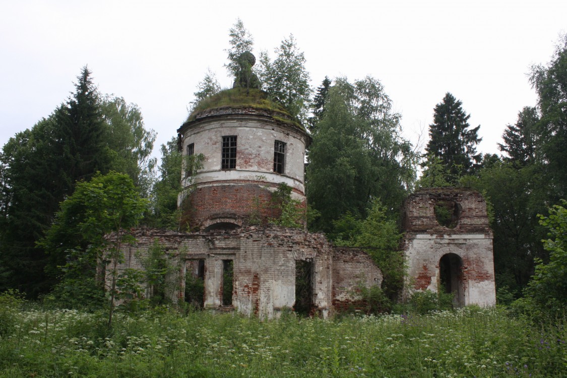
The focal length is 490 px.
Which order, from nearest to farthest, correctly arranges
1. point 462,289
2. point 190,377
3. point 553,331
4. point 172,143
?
1. point 190,377
2. point 553,331
3. point 462,289
4. point 172,143

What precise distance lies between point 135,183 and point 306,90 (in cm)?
1180

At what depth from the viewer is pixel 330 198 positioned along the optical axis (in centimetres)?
2500

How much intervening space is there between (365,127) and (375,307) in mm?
13156

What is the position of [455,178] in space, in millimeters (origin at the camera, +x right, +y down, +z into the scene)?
(11234, -706, 32188)

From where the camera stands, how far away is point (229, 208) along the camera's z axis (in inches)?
728

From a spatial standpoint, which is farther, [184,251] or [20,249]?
[20,249]

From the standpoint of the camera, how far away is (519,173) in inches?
1114

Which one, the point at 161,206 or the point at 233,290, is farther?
the point at 161,206

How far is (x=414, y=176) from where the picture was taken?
27531mm

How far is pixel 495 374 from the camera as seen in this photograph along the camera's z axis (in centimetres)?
729

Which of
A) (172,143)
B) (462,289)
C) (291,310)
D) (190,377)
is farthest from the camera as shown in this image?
(172,143)

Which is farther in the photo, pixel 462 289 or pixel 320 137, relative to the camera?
pixel 320 137

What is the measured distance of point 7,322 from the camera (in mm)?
9617

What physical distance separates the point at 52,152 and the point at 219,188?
33.4 ft

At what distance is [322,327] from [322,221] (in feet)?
48.3

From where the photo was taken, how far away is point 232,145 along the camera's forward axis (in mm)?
19312

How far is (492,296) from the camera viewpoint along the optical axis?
59.4 feet

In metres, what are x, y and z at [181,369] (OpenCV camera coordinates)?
(-1.46, 2.57, 7.04)

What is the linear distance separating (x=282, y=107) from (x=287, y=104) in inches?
132

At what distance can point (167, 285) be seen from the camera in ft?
47.7

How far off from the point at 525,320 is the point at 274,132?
1228 cm

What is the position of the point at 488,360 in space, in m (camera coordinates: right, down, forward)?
(2.99, 2.50, 7.21)
